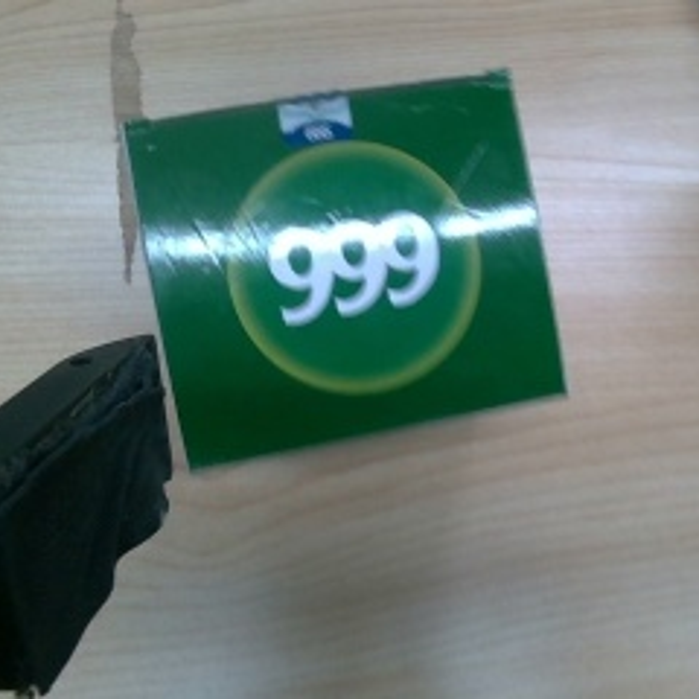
<question>What gripper opening do I need for the green box (inches)?</question>
<answer>3.3 in</answer>
